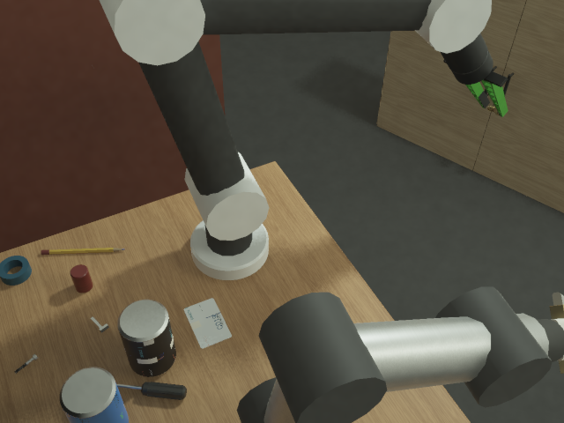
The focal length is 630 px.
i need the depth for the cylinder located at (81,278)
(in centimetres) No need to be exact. approximately 106cm
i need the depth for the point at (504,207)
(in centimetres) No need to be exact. approximately 226cm
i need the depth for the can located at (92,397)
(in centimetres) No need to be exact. approximately 83cm
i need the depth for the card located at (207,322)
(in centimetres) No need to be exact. approximately 104cm
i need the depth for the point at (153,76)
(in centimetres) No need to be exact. approximately 80cm
